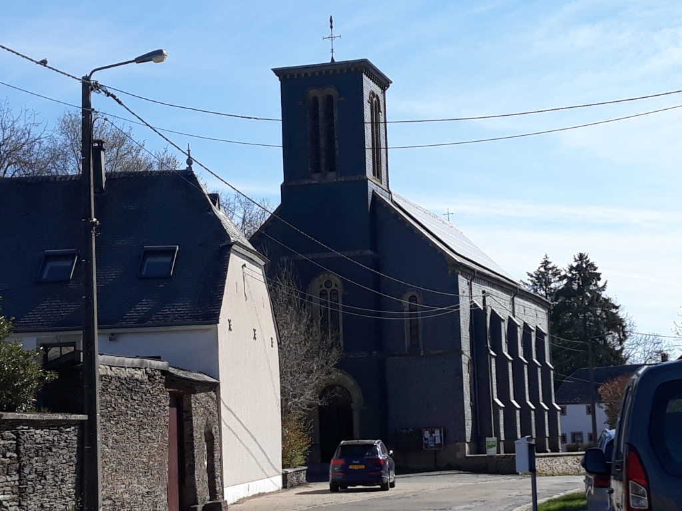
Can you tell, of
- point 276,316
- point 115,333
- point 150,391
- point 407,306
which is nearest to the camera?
point 150,391

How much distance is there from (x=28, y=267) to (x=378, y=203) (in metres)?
22.2

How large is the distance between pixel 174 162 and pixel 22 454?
36437 mm

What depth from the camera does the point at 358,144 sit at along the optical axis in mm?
47281

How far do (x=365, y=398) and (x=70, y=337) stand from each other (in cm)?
2113

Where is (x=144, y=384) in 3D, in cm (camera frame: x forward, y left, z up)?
(1897, 374, -246)

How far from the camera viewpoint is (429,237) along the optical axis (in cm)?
4619

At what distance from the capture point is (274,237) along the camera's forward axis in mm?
47438

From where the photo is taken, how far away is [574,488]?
2669 cm

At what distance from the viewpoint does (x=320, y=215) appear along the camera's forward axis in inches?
1859

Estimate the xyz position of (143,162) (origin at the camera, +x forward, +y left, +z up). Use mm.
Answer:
(47188, 9323, 4386)

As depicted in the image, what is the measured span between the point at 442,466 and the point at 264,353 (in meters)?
16.0

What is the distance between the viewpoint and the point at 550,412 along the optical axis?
58.5 m

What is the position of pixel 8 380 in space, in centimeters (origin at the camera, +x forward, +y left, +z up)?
(1440, 478, -181)

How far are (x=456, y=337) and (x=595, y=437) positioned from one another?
111 feet

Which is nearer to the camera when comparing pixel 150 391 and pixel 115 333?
pixel 150 391

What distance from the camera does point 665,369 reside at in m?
6.55

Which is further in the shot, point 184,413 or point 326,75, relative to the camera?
point 326,75

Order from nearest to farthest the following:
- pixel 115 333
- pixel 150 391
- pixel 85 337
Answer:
pixel 85 337, pixel 150 391, pixel 115 333

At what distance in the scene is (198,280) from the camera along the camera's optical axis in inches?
1060

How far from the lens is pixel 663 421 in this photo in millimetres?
6457

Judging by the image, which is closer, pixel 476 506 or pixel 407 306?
pixel 476 506

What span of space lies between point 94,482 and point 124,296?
13113 millimetres
